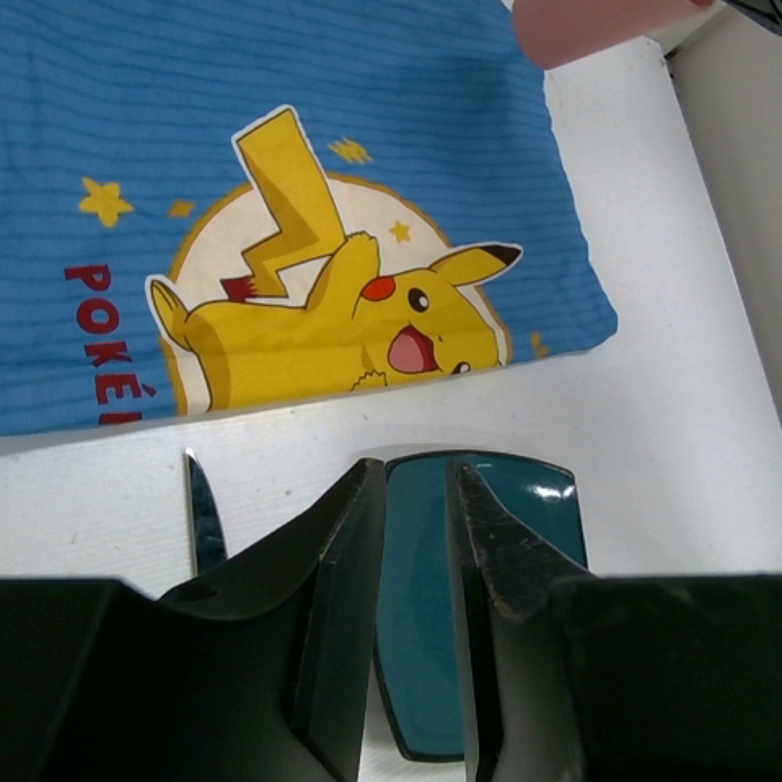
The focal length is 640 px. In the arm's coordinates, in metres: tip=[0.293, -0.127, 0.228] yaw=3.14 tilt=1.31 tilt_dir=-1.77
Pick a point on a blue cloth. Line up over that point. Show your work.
Blue cloth: pixel (79, 123)
Spot straight below the gripper: (166, 559)
Error right in the picture ≈ -0.079 m
Error up in the picture ≈ 0.220 m
Picture right, in the arm's axes = (cos(yaw), sin(yaw)) = (cos(3.14), sin(3.14)) = (-1.000, 0.002)
Picture up, in the arm's axes = (-sin(yaw), cos(yaw)) = (-0.002, -1.000)
Move = error right × picture right + error up × picture up = -0.079 × (-1.000, 0.002) + 0.220 × (-0.002, -1.000) = (0.079, -0.220) m
Target = tip + move = (0.293, -0.127) + (0.079, -0.220) = (0.372, -0.347) m
Distance to move = √(0.079² + (-0.220)²) = 0.234 m
Lined up already (within 0.02 m)? 0.234 ≥ 0.02, so no
